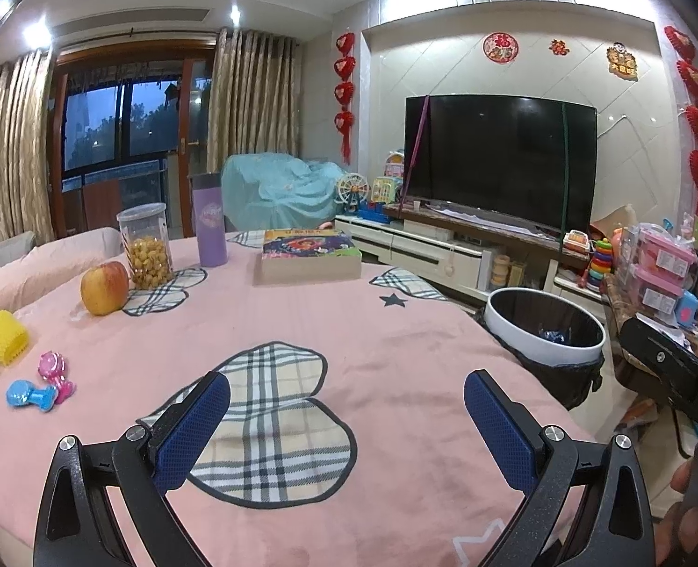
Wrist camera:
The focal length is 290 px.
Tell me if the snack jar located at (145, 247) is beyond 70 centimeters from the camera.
Nope
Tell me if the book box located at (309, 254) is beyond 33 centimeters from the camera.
Yep
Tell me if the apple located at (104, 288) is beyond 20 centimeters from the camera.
Yep
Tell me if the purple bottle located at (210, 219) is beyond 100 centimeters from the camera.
Nope
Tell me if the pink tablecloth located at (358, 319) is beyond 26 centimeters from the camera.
Yep
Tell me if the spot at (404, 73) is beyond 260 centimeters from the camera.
Nope
